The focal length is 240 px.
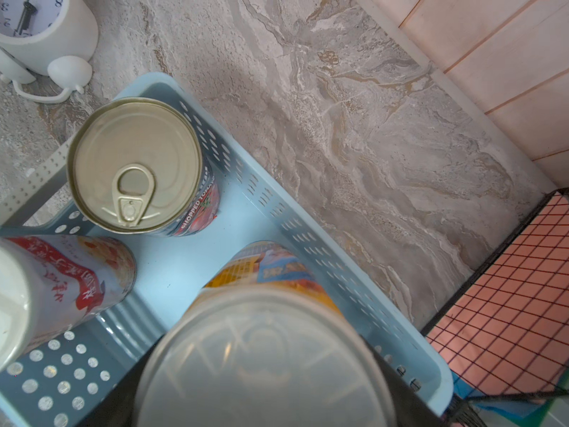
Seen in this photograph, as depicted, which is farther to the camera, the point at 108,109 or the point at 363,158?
the point at 363,158

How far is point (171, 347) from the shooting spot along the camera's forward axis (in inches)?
2.30

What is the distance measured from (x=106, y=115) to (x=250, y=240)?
15.4 centimetres

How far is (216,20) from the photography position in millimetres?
263

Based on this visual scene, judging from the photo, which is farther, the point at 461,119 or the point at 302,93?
the point at 461,119

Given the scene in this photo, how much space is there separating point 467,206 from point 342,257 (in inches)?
7.93

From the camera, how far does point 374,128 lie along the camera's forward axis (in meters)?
0.278

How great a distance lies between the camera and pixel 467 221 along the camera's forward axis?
0.932 feet

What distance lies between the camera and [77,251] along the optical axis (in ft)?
0.511

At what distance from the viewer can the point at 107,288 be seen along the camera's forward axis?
0.566 feet

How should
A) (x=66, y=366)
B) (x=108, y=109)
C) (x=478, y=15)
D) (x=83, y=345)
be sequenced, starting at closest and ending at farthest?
(x=108, y=109) < (x=66, y=366) < (x=83, y=345) < (x=478, y=15)

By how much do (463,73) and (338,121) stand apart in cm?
16.1

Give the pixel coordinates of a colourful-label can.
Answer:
(260, 266)

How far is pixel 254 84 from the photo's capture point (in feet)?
0.860

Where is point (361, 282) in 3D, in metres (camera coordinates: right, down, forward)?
(0.054, 0.046, 0.176)

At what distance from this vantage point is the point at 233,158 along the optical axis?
178 millimetres

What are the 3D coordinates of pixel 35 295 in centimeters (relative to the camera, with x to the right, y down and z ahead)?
(-12.4, 3.8, 10.9)

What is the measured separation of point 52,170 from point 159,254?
0.109 meters
